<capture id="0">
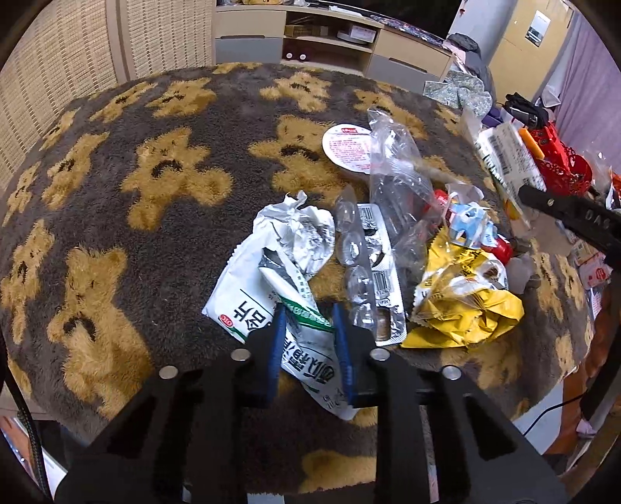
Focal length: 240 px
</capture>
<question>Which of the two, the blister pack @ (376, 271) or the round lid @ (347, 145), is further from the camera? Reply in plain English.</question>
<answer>Probably the round lid.</answer>
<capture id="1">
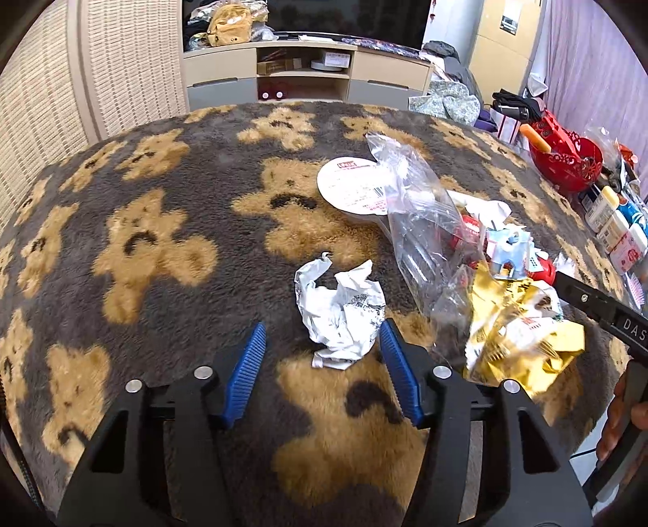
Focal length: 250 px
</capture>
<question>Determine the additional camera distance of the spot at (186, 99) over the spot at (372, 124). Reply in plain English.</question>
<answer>40.4 cm.</answer>
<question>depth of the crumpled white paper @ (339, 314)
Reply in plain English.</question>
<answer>The crumpled white paper @ (339, 314) sits about 12.5 cm away.</answer>
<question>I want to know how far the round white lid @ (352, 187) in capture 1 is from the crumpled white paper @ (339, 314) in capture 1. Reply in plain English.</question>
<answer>I'd say 10.3 cm.</answer>
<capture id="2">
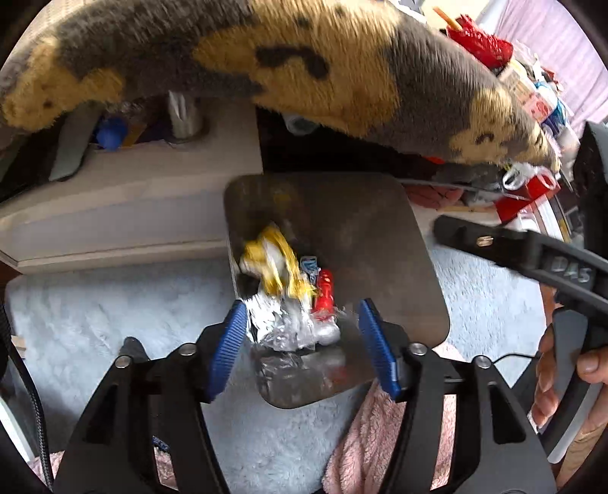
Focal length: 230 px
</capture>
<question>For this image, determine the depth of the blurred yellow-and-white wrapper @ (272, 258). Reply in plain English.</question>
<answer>It's roughly 16.2 cm from the lens.</answer>
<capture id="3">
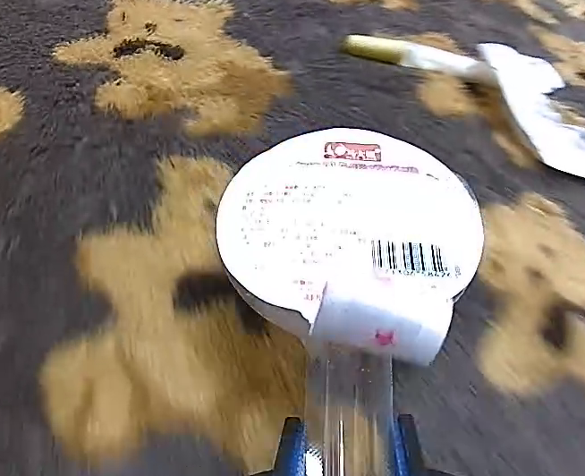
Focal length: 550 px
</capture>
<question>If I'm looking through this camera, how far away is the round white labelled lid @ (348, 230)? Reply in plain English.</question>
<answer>It's roughly 14.2 cm from the lens.</answer>
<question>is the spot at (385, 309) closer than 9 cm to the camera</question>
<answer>no</answer>
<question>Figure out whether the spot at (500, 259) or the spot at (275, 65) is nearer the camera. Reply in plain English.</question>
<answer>It's the spot at (500, 259).</answer>
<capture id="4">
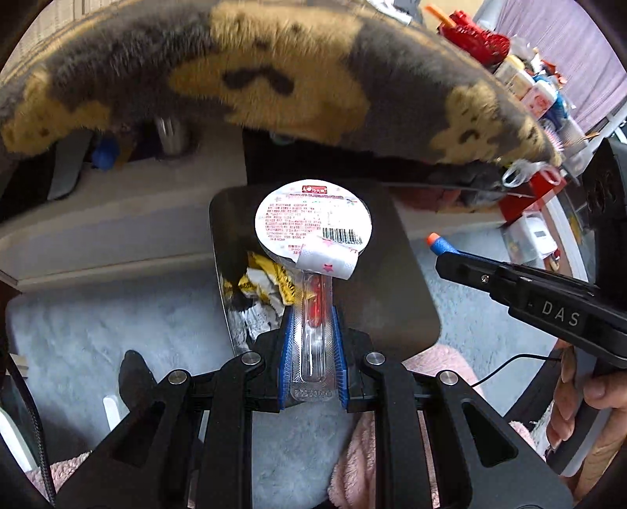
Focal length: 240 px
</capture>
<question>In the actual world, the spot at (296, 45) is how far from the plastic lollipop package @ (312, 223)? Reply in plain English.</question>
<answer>I get 10.3 cm.</answer>
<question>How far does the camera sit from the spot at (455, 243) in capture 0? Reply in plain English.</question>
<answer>Around 14.4 cm.</answer>
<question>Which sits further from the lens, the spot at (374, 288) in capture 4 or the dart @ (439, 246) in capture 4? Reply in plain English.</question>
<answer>That's the spot at (374, 288) in capture 4.</answer>
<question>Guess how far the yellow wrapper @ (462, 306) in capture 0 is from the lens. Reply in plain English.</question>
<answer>The yellow wrapper @ (462, 306) in capture 0 sits about 11.2 cm away.</answer>
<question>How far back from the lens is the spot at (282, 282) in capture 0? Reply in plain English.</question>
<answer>11.7 cm or so.</answer>
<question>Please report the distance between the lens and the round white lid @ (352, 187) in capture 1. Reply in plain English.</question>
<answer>I'd estimate 18.4 cm.</answer>
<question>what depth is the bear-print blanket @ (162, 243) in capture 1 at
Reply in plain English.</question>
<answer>15.5 cm from the camera.</answer>
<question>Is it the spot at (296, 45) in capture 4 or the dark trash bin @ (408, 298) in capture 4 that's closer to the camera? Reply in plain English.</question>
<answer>The spot at (296, 45) in capture 4 is closer to the camera.</answer>
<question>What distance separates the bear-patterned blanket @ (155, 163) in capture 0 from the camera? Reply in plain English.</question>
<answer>Its depth is about 18.4 cm.</answer>
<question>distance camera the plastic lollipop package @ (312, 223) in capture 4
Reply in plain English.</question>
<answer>The camera is 14.1 cm from the plastic lollipop package @ (312, 223) in capture 4.</answer>
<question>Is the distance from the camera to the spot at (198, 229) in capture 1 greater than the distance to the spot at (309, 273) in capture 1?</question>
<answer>yes</answer>
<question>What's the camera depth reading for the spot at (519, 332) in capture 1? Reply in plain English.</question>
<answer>Roughly 8.4 cm.</answer>
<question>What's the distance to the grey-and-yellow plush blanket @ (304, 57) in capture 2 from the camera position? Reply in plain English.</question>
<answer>8.9 cm.</answer>
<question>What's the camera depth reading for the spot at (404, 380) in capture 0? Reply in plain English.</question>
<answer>Maybe 6.3 cm.</answer>
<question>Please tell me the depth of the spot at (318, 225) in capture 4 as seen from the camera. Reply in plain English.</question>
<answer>Maybe 14.1 cm.</answer>
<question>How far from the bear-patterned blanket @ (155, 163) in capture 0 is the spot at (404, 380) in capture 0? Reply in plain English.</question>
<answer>Roughly 24.9 cm in a straight line.</answer>
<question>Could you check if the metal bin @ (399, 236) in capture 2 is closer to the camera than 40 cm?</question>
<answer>yes</answer>
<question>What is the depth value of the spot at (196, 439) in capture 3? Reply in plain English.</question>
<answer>13.8 cm from the camera.</answer>
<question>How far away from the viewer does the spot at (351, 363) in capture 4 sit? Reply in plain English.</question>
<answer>Somewhere near 7.6 cm.</answer>
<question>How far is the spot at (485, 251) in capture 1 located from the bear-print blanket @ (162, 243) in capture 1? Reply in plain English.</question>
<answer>Somewhere around 21.4 cm.</answer>
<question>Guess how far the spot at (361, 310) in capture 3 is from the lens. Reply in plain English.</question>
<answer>The depth is 12.3 cm.</answer>
